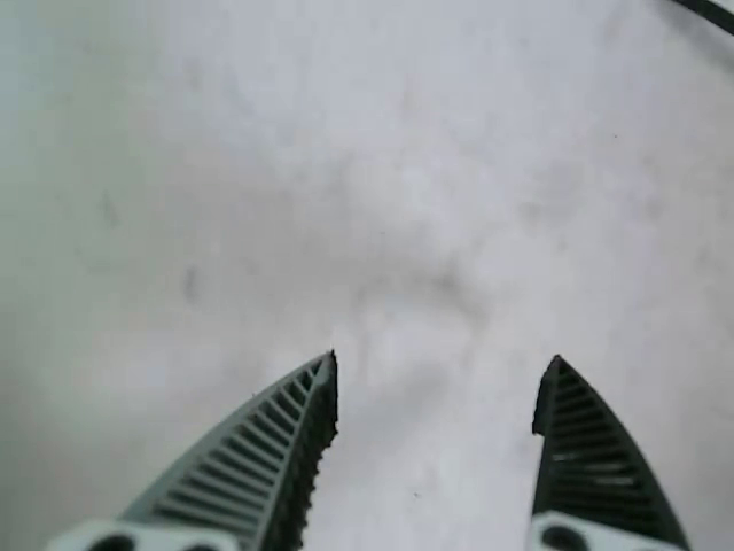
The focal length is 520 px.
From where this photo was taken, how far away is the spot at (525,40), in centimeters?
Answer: ~14.5cm
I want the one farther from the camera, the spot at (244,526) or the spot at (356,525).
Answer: The spot at (356,525)
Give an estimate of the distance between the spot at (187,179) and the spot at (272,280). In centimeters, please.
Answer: ~3.8cm
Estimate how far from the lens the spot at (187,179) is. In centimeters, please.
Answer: ~15.2cm
